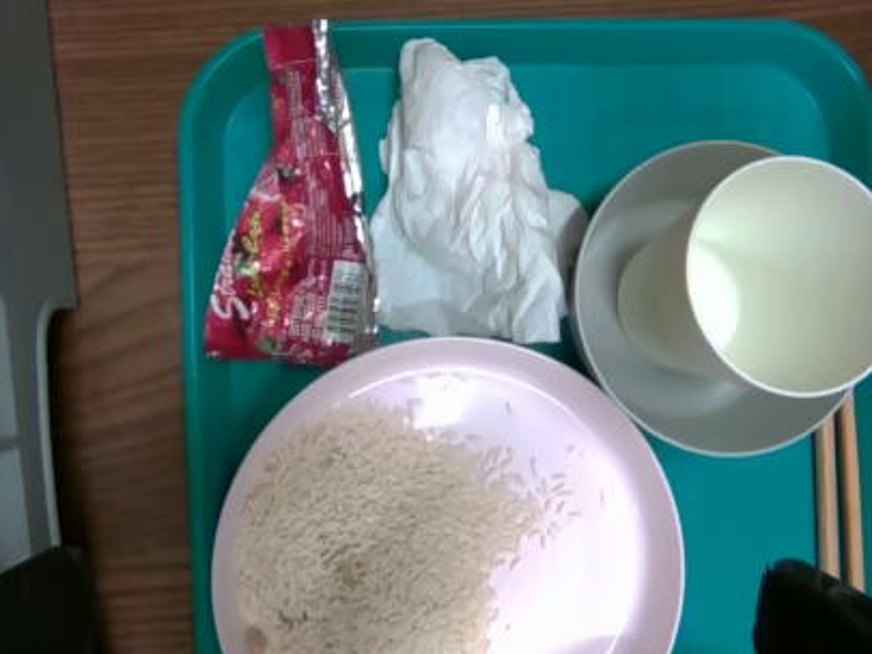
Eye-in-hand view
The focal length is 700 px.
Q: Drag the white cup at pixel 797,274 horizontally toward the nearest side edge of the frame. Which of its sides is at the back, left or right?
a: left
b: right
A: a
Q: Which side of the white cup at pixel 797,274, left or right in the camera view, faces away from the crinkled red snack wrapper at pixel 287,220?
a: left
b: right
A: b
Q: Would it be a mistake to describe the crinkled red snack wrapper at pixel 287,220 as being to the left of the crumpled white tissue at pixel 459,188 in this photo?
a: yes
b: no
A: b
